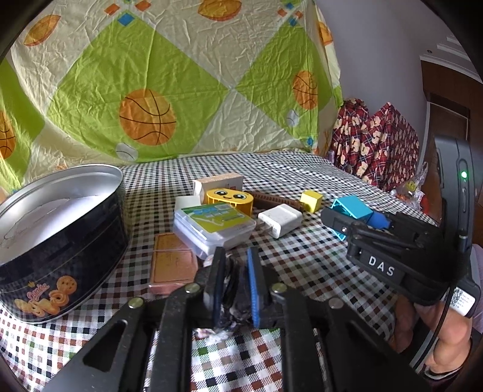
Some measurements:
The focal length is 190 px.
[request] How far away does the thin brown card seen at (x=174, y=265) sit from the point where this was shot?
[reply] Maybe 14.5cm.
[request] Okay, and how long is the white charger seen at (x=281, y=219)?
[reply] I'd put the white charger seen at (x=281, y=219) at 5.8cm.
[request] What distance is the white charger seen at (x=281, y=219) from the camera at?
[reply] Its depth is about 21.5cm.
